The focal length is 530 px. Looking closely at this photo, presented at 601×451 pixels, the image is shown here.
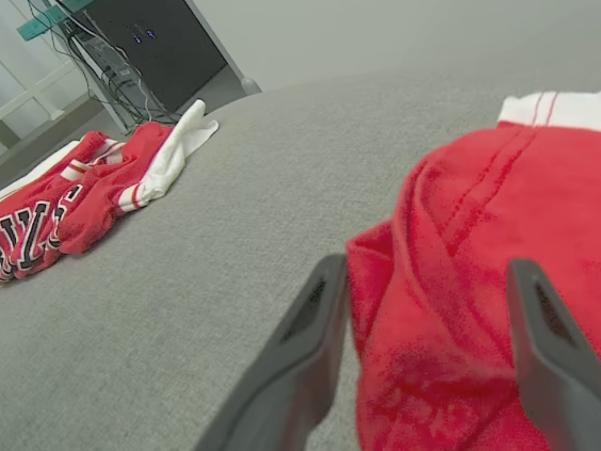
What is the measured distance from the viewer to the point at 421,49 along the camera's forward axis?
0.751 metres

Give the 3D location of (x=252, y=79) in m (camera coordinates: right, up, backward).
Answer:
(-0.091, 0.292, -1.105)

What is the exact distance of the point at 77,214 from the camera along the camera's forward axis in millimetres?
439

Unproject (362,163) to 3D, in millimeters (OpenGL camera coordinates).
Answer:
(36, 36, -306)

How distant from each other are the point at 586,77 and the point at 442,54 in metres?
0.501

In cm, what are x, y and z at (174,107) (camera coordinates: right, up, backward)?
(-45.0, 43.9, -211.5)

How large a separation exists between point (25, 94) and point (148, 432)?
2.878 meters

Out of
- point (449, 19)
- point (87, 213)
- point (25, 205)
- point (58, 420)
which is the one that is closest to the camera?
point (58, 420)

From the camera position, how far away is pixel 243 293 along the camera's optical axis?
10.59 inches

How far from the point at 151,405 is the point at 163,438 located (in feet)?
0.077

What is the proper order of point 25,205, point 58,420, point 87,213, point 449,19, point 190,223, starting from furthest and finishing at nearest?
point 449,19, point 25,205, point 87,213, point 190,223, point 58,420

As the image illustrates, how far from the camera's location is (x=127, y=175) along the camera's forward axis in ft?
1.638

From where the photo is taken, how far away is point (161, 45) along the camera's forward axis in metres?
2.096

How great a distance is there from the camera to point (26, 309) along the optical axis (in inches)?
16.88

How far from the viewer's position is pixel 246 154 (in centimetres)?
42.9

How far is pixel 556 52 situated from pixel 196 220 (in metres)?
0.260

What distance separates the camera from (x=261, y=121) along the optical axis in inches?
19.27

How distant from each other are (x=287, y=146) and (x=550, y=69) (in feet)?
0.631

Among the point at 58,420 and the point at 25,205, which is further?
the point at 25,205

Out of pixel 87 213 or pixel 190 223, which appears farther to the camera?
pixel 87 213

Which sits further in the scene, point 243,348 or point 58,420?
point 58,420

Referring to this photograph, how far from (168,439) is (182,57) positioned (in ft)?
6.887

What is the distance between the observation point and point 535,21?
0.592 m
